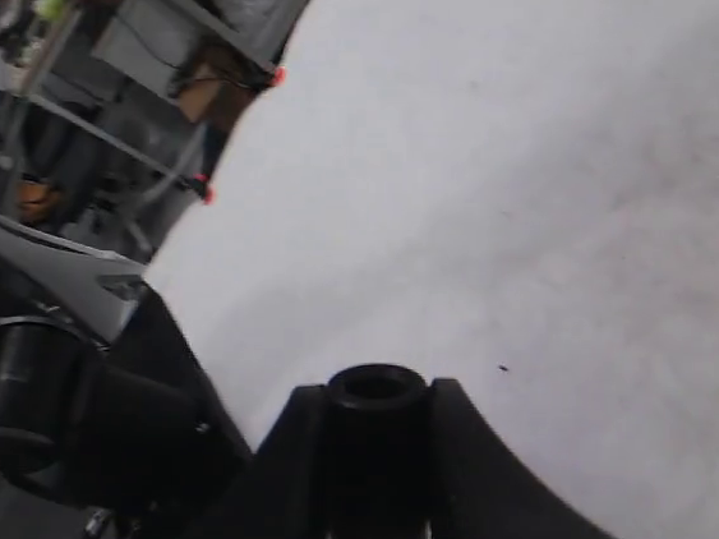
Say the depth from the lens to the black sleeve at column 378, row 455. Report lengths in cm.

10.6

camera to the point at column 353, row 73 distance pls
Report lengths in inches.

22.0

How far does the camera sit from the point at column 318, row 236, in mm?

490

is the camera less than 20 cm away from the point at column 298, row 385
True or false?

false

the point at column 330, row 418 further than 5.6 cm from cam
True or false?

true

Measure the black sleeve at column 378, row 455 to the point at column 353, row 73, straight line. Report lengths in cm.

49.7

